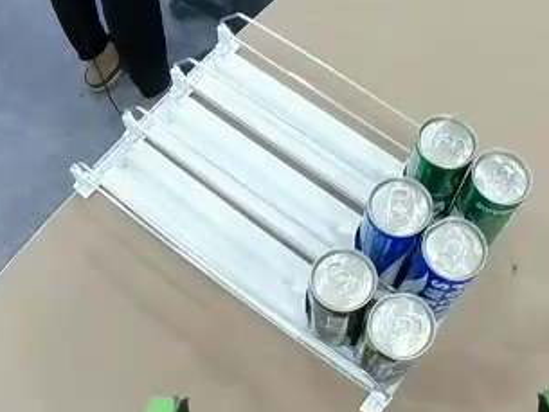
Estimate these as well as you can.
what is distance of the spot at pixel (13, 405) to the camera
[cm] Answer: It's 57.3 cm away.
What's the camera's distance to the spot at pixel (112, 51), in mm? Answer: The depth is 1726 mm.
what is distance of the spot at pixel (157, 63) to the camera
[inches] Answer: Estimated at 61.0 in.
